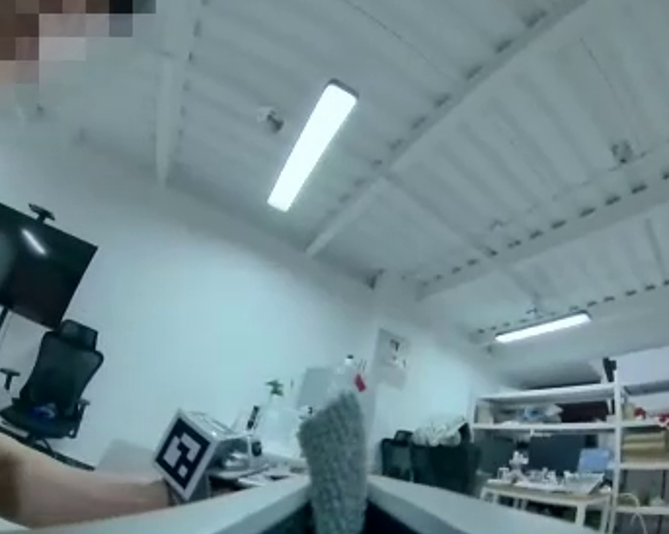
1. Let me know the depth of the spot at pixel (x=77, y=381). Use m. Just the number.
1.8
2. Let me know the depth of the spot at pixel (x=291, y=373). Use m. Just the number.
2.7
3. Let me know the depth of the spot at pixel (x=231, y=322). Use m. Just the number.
2.6
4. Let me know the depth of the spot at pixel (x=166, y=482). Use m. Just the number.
0.2
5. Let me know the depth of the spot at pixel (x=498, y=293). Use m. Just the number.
3.3
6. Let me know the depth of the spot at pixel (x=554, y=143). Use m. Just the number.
1.8
